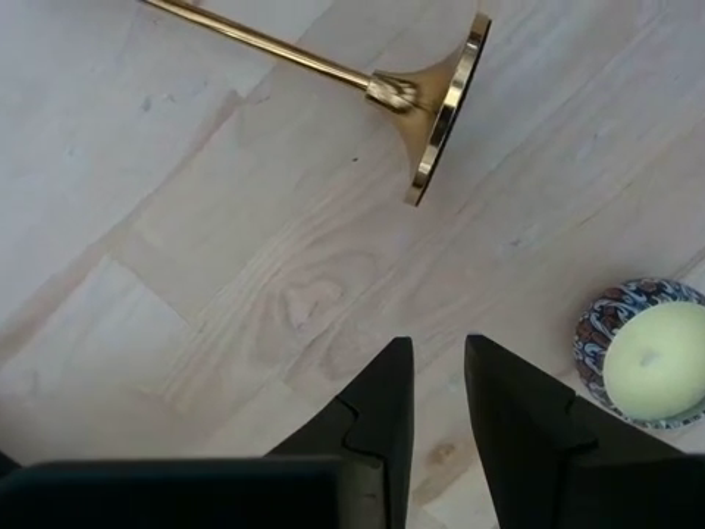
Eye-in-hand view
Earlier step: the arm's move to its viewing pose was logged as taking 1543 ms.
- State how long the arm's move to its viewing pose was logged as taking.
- The move to the viewing pose was logged as taking 1543 ms.
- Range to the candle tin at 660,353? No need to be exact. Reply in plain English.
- I'd say 187 mm.
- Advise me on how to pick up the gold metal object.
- Grip it gently around its thin rod and lift slowly, since the wide flared end may make it tip.
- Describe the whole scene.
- A pale wood-grain surface is seen from above, with two dark gripper fingers reaching in from the bottom. A shiny gold object with a thin rod and a flared round end lies near the top. At the right edge is a round patterned container filled with something pale and creamy.
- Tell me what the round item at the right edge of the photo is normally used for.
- It looks like a candle in a patterned tin, which is normally burned to give soft light or scent.
